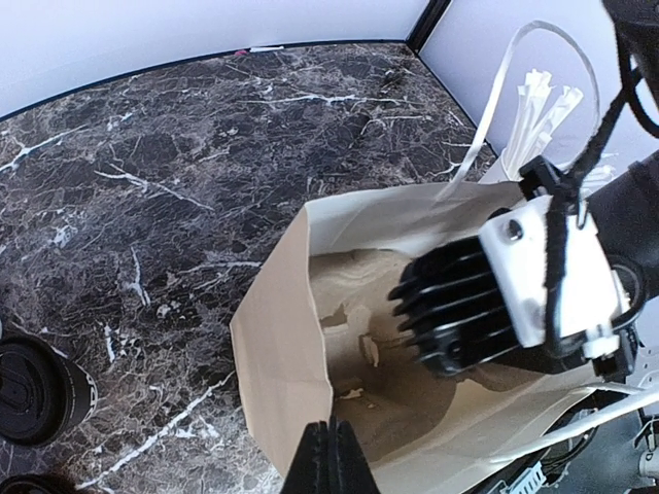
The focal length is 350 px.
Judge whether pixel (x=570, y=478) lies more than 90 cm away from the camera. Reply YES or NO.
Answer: NO
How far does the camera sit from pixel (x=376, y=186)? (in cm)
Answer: 48.6
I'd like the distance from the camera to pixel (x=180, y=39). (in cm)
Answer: 47.6
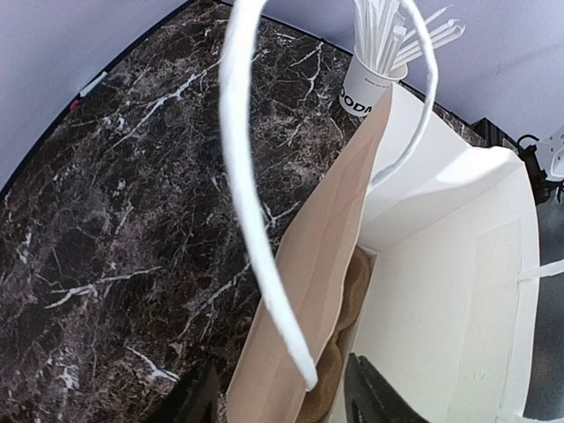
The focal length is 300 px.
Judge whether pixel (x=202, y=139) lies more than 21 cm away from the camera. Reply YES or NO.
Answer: YES
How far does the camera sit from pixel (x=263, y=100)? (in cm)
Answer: 45.8
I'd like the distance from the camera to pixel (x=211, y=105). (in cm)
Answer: 43.8
